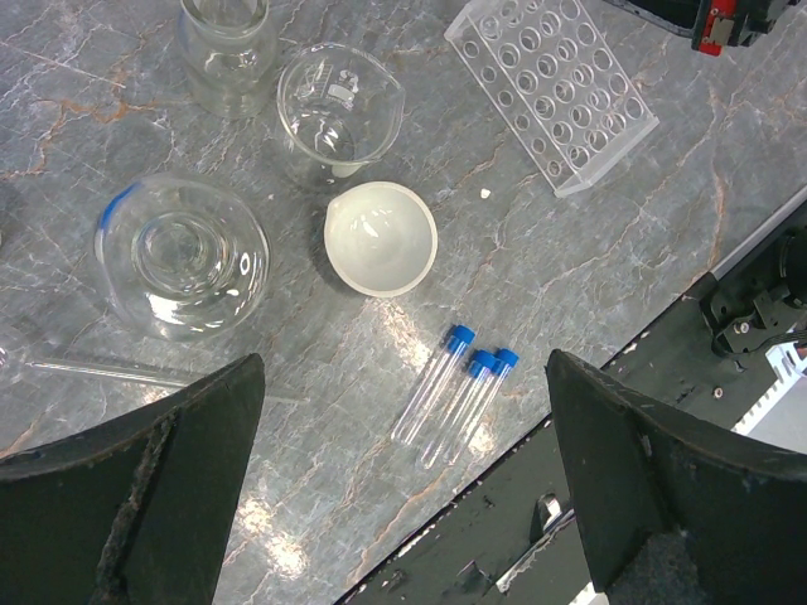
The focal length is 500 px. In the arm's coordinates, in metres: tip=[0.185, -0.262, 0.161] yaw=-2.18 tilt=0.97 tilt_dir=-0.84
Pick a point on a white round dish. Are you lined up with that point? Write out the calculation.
White round dish: pixel (380, 226)
Where the gripper would land if lowered straight down: (328, 349)
Gap right in the picture ≈ 0.027 m
Gap up in the picture ≈ 0.071 m
Picture right, in the arm's axes = (cos(yaw), sin(yaw)) = (cos(-2.18), sin(-2.18)) = (-0.572, -0.820)
Picture up, in the arm's axes = (-sin(yaw), cos(yaw)) = (0.820, -0.572)
Move = gap right × picture right + gap up × picture up = 0.027 × (-0.572, -0.820) + 0.071 × (0.820, -0.572) = (0.043, -0.063) m
Goal = tip + move = (0.185, -0.262) + (0.043, -0.063) = (0.228, -0.325) m
Distance to move = √(0.043² + (-0.063)²) = 0.076 m
Lined up (within 0.02 m)? 0.076 ≥ 0.02, so no
